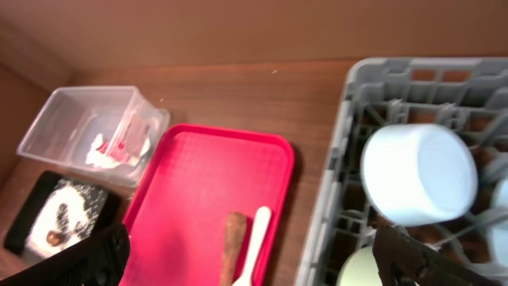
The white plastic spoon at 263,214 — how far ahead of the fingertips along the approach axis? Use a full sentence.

For the fingertips to be even with the white plastic spoon at 263,214, the arm must advance 24.6 centimetres.

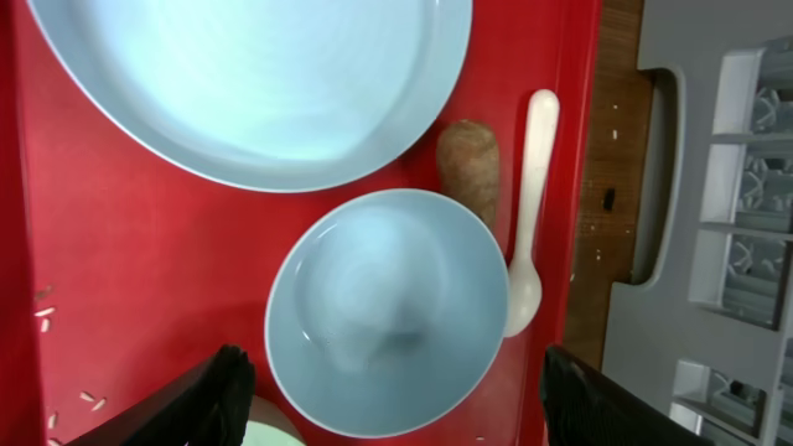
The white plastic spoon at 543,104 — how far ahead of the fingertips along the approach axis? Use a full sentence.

For the fingertips to be even with the white plastic spoon at 543,104, the arm must advance 17.8 centimetres.

